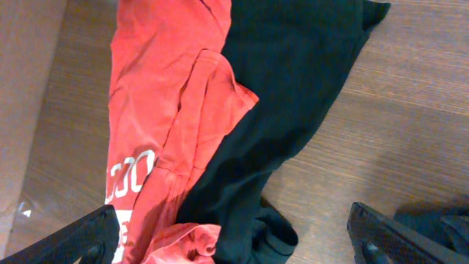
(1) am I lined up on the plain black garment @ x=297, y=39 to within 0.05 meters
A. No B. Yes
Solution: A.
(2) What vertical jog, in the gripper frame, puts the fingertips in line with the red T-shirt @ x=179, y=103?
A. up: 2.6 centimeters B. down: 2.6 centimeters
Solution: B.
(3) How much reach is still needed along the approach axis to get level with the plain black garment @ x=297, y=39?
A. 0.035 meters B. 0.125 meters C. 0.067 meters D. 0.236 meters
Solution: D.
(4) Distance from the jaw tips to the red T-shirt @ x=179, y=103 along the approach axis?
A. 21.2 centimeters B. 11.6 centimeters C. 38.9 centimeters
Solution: A.
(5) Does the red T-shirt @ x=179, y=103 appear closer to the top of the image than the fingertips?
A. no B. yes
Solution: B.
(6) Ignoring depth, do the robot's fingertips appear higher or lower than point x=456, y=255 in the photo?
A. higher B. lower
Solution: A.
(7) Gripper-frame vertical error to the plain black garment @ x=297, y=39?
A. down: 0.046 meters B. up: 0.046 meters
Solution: B.
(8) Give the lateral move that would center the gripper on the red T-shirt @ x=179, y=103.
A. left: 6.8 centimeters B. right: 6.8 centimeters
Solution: A.
